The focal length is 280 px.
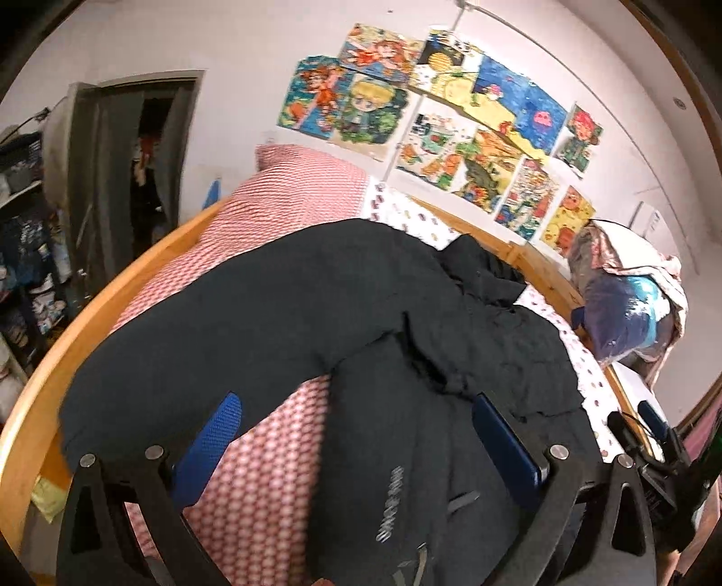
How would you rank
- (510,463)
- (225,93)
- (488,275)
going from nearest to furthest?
(510,463)
(488,275)
(225,93)

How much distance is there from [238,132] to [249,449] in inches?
53.09

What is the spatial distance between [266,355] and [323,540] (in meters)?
0.136

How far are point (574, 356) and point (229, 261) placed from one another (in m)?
0.770

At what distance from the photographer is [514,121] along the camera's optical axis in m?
0.880

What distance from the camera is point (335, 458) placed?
171 millimetres

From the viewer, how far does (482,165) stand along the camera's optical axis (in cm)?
104.3

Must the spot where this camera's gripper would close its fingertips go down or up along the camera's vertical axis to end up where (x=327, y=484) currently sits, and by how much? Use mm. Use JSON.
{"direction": "down", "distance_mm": 76}

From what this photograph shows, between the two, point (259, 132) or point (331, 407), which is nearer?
point (331, 407)

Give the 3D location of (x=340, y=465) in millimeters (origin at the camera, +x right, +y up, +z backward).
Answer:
(-10, -100, -165)

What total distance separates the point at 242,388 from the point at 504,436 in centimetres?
16.5

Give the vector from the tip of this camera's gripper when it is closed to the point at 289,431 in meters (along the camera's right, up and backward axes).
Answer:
(-0.051, -0.055, -0.066)

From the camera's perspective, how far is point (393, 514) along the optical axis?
139 millimetres

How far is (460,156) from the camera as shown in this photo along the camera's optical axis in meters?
1.033

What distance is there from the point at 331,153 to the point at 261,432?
1189 mm

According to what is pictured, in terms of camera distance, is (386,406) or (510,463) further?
(386,406)

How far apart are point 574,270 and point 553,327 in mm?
516

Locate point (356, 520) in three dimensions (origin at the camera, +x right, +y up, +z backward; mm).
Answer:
(0, -123, -133)

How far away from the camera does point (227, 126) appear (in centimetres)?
98.6

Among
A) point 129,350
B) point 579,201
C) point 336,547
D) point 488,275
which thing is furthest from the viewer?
point 579,201

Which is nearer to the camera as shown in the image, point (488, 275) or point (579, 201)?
point (488, 275)

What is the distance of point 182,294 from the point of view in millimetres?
224

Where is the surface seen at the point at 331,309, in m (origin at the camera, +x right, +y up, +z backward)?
(-0.022, 0.004, -0.245)

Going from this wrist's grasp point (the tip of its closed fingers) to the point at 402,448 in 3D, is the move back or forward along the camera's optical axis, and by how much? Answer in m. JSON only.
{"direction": "forward", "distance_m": 0.055}

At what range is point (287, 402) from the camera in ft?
0.704

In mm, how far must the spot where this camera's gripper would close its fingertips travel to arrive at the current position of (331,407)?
91

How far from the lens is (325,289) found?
0.265m
